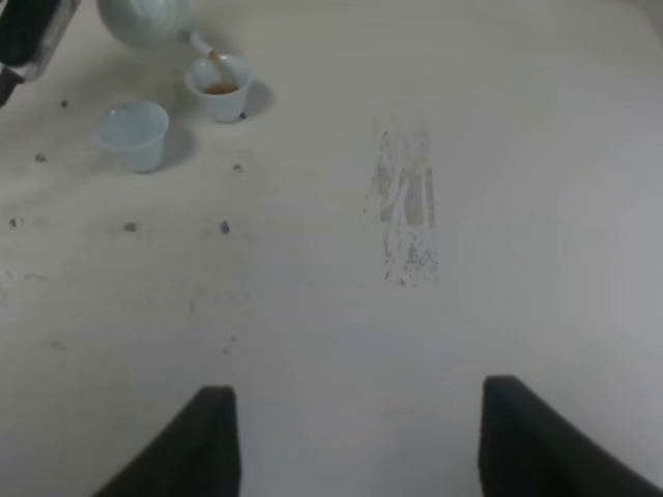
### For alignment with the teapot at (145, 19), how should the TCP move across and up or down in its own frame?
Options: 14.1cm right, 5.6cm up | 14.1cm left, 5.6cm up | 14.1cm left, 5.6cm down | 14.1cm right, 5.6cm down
14.1cm left, 5.6cm up

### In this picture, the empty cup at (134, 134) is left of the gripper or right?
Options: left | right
left

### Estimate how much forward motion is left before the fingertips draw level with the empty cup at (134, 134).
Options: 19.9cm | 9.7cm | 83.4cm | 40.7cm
40.7cm

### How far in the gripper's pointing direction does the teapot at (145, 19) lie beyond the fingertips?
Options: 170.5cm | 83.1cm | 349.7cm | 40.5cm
40.5cm

